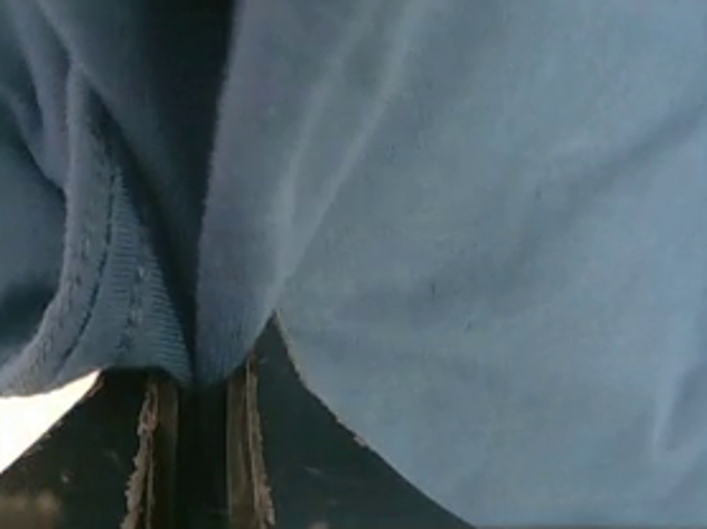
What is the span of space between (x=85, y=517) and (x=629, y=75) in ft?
0.477

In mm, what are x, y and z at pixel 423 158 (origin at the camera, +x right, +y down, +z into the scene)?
(11, -17, 165)

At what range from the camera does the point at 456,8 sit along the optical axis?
0.514 feet

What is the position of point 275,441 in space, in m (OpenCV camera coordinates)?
(-0.007, 0.016, 0.090)

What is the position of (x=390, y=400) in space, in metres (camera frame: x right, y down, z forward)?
(0.006, 0.024, 0.185)

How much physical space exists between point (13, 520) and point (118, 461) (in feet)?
0.167

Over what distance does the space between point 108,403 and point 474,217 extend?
9.3 centimetres

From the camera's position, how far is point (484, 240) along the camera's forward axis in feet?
0.590

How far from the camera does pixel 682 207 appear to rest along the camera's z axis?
20.9cm

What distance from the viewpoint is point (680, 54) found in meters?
0.195

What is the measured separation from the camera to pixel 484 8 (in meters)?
0.160

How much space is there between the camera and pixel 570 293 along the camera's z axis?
196 millimetres

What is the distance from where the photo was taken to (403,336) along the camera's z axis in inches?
7.12

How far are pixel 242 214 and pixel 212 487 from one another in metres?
0.037

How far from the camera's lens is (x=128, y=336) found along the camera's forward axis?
0.365ft

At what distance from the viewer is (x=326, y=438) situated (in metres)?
0.091

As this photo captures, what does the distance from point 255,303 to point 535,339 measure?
0.300 feet
